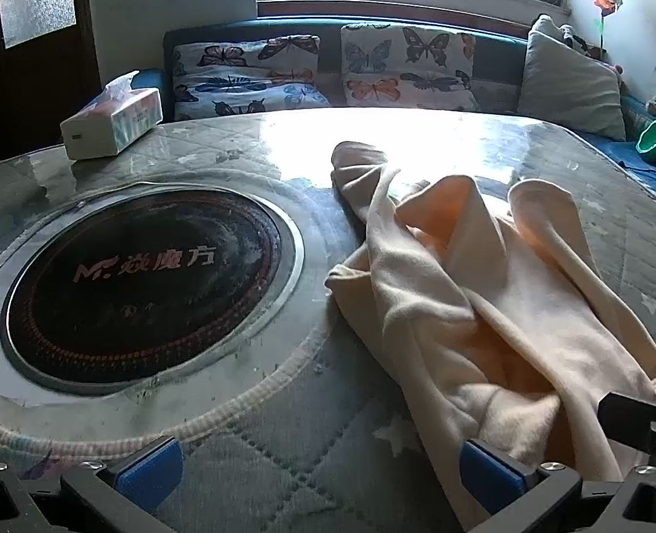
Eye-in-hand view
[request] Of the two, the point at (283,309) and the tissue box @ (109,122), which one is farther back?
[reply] I think the tissue box @ (109,122).
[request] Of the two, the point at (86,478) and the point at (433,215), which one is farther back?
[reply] I think the point at (433,215).
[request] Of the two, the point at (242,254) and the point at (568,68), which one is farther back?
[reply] I think the point at (568,68).
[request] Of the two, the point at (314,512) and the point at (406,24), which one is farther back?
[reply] I think the point at (406,24).
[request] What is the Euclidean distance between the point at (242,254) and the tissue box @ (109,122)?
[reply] 11.5 inches
